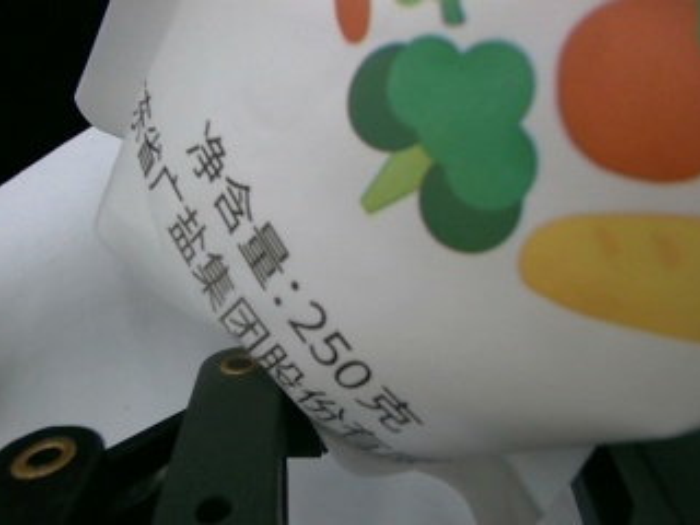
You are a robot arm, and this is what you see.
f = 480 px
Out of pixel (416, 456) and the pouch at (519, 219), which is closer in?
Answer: the pouch at (519, 219)
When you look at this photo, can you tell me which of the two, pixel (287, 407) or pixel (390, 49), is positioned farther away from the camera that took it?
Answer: pixel (287, 407)
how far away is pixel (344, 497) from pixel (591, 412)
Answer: 9.0 centimetres
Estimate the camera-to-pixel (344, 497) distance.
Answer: 12.3 centimetres
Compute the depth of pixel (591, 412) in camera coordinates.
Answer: 5.0 centimetres
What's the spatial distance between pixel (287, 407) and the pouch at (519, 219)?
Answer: 4.9 centimetres
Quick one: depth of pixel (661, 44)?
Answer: 3.5 centimetres
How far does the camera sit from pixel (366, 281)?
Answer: 5.5 centimetres
